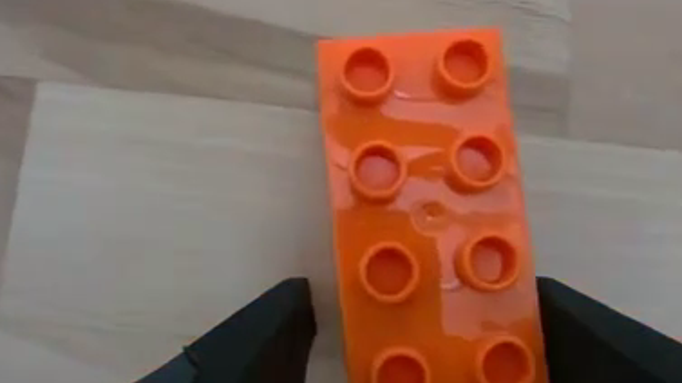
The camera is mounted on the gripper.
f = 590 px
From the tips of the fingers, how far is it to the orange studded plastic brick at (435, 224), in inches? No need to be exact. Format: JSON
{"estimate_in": 1}
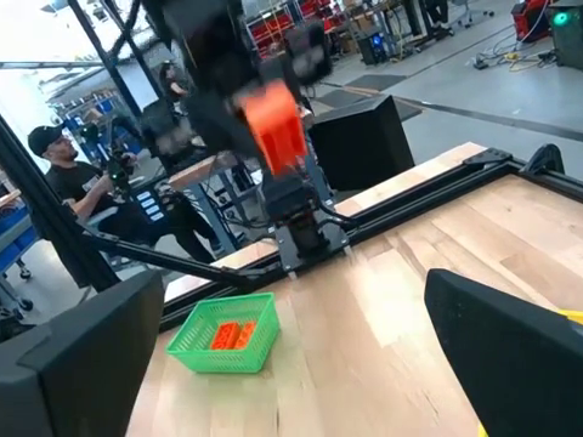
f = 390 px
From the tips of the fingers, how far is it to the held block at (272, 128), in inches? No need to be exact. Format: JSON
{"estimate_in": 8}
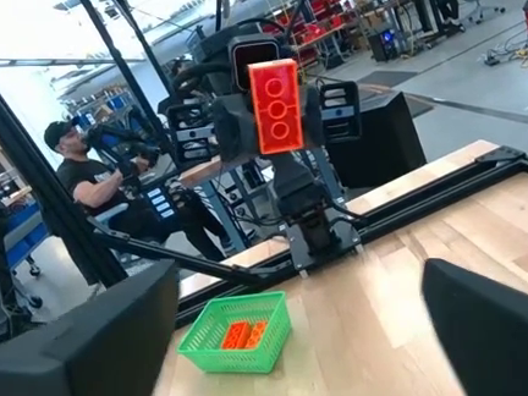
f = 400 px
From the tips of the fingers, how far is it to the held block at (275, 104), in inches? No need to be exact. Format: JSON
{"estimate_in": 8}
